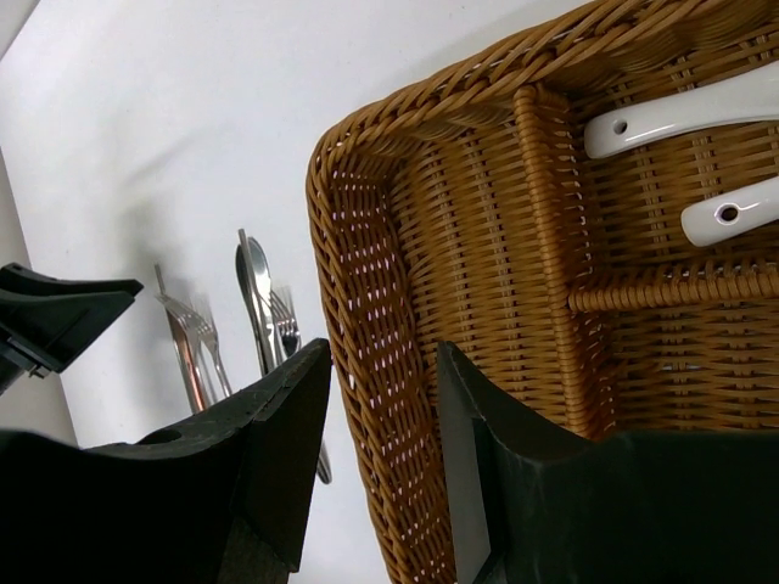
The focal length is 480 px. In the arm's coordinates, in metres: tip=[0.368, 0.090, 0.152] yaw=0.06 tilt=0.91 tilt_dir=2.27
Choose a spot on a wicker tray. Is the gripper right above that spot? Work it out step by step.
Wicker tray: pixel (469, 225)
Going straight down, the gripper lands at: (539, 290)
Offset right in the image ≈ -0.040 m
Offset up in the image ≈ 0.032 m
Image right, in the arm's axes = (cos(yaw), sin(yaw)) = (cos(0.06), sin(0.06)) = (0.998, 0.060)
Image up, in the arm's axes = (-sin(yaw), cos(yaw)) = (-0.060, 0.998)
Move = offset right × image right + offset up × image up = -0.040 × (0.998, 0.060) + 0.032 × (-0.060, 0.998) = (-0.042, 0.030) m
New position = tip + move = (0.368, 0.090) + (-0.042, 0.030) = (0.326, 0.120) m
Distance to move = √((-0.042)² + 0.030²) = 0.052 m
Lined up (within 0.02 m)? 0.052 ≥ 0.02, so no
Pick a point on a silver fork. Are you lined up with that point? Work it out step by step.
Silver fork: pixel (190, 319)
Going straight down, the gripper lands at: (539, 290)
Offset right in the image ≈ -0.353 m
Offset up in the image ≈ -0.069 m
Image right, in the arm's axes = (cos(yaw), sin(yaw)) = (cos(0.06), sin(0.06)) = (0.998, 0.060)
Image up, in the arm's axes = (-sin(yaw), cos(yaw)) = (-0.060, 0.998)
Move = offset right × image right + offset up × image up = -0.353 × (0.998, 0.060) + (-0.069) × (-0.060, 0.998) = (-0.348, -0.090) m
New position = tip + move = (0.368, 0.090) + (-0.348, -0.090) = (0.020, 0.000) m
Distance to move = √((-0.348)² + (-0.090)²) = 0.359 m
Lined up (within 0.02 m)? 0.359 ≥ 0.02, so no
